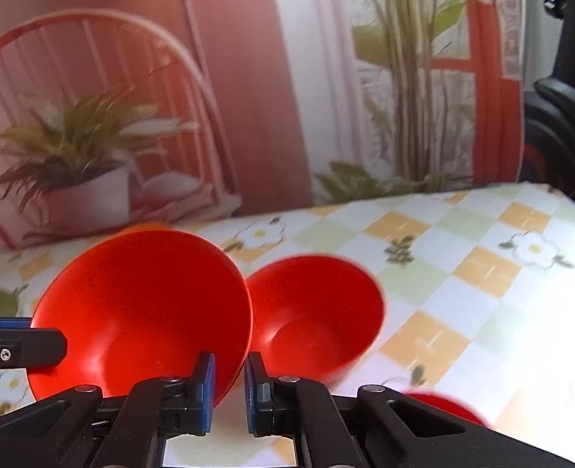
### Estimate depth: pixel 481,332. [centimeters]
29.3cm.

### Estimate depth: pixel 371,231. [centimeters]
42.3cm.

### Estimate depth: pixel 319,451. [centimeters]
6.2cm.

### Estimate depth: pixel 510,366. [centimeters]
26.1cm.

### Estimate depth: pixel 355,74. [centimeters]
51.7cm.

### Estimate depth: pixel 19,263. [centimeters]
50.0cm.

